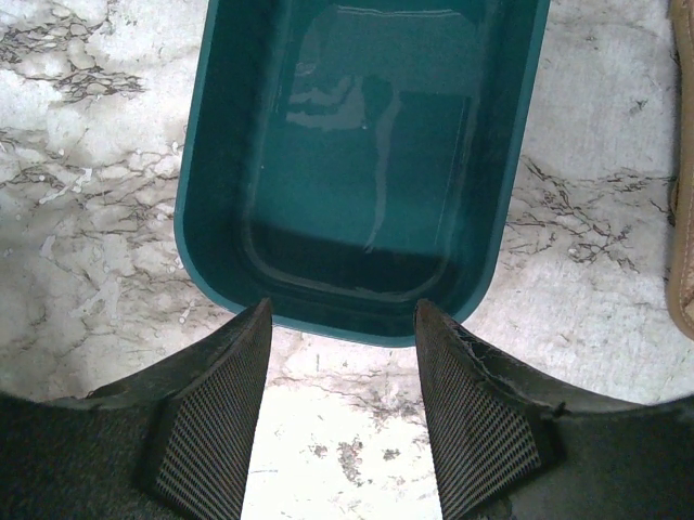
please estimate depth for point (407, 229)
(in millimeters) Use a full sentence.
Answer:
The range from the camera to point (407, 229) is 267 mm.
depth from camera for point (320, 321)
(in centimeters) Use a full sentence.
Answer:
The estimated depth of point (320, 321) from the camera is 21.9 cm.
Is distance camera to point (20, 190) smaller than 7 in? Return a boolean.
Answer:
False
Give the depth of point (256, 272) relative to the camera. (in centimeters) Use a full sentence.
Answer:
From the viewpoint of this photo, point (256, 272) is 27.3 cm away.
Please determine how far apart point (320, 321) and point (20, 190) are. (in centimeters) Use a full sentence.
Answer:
Taking depth into account, point (320, 321) and point (20, 190) are 25.2 cm apart.
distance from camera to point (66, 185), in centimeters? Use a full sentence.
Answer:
The range from the camera to point (66, 185) is 29.9 cm.
